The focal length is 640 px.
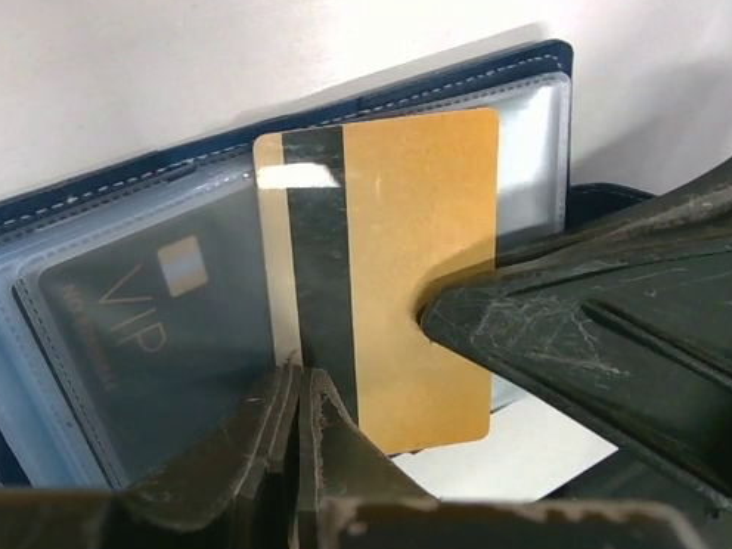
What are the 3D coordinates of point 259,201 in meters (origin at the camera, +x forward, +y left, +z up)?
(0.132, 0.022, 0.015)

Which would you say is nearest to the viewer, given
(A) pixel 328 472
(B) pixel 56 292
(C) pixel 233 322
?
(A) pixel 328 472

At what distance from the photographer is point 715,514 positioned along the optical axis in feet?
1.06

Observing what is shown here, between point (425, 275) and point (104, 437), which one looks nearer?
point (104, 437)

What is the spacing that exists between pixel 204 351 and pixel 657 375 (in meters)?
0.10

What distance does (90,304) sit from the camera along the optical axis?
120 mm

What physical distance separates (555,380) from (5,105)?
124 mm

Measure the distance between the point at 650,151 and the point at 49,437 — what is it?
7.25 inches

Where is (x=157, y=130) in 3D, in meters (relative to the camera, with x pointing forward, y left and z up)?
(0.124, 0.041, 0.028)

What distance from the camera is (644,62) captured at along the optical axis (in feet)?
0.61

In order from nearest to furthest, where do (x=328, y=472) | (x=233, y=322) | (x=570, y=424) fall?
(x=328, y=472), (x=233, y=322), (x=570, y=424)

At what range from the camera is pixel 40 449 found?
0.12 m

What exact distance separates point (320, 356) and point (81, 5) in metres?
0.09

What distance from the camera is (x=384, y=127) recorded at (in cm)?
13.6

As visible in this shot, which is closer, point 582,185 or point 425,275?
point 425,275

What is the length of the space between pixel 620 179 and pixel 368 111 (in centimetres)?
9.5

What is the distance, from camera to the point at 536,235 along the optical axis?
6.71 inches

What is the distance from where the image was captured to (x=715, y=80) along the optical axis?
8.13 inches

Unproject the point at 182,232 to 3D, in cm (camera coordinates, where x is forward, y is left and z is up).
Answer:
(12.5, 3.7, 0.8)

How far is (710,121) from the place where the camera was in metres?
0.21

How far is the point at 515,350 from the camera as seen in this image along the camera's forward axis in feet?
0.48

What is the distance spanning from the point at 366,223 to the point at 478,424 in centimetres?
6.7
